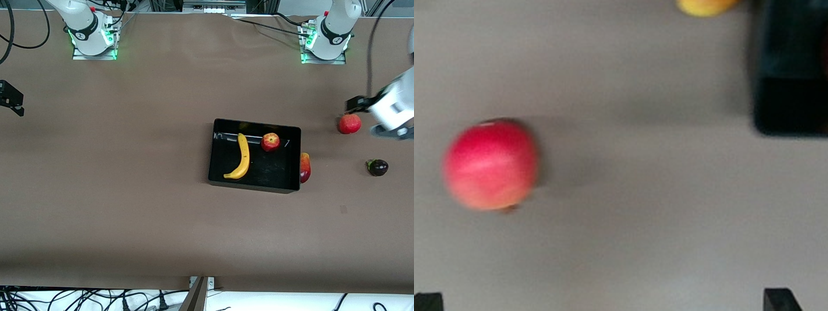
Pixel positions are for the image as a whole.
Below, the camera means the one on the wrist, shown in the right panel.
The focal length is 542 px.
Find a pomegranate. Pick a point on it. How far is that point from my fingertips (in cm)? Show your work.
Where the fingertips would meet: at (607, 302), depth ≈ 16.4 cm
Pomegranate: at (492, 164), depth ≈ 45.7 cm
Forward = object depth - fingertip depth = 45.7 - 16.4 = 29.3 cm
Right of the fingertips ≈ -11.5 cm
Down from the fingertips ≈ -0.7 cm
Straight-line distance = √(forward² + right² + down²) = √(29.3² + (-11.5)² + (-0.7)²) = 31.5 cm
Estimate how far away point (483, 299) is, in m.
0.59
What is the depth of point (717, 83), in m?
0.49
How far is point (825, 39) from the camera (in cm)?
44.4
